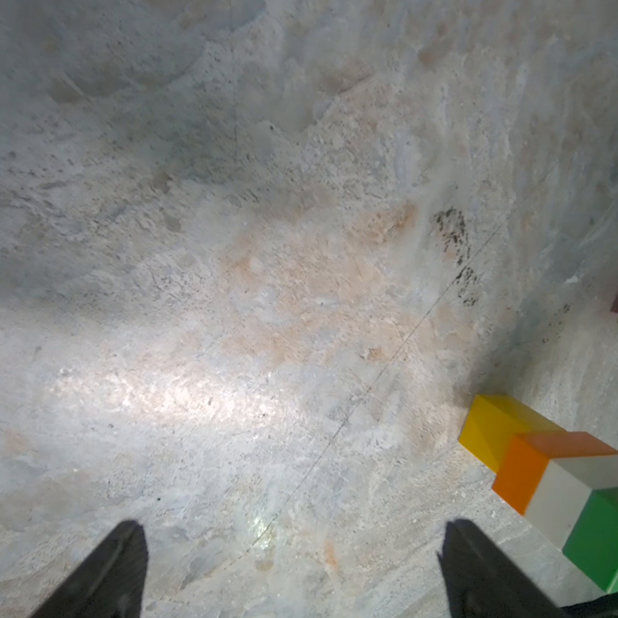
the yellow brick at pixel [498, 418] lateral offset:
0.116 metres to the right
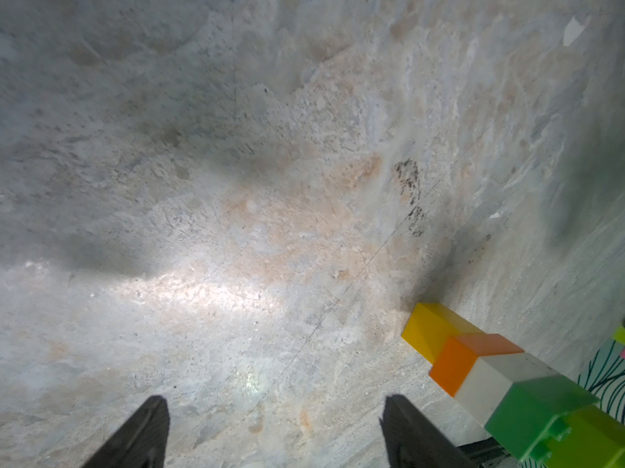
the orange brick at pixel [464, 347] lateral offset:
0.120 metres to the right
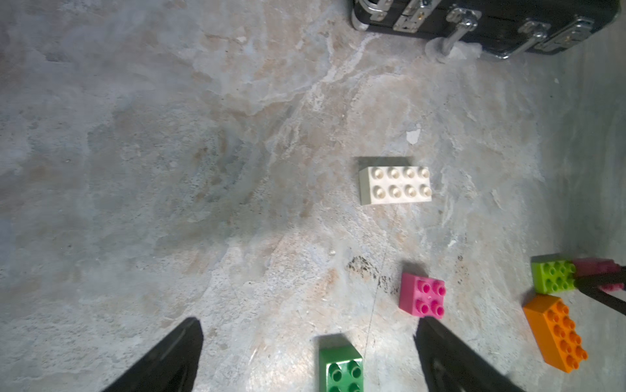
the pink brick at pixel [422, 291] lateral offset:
0.101 metres to the right
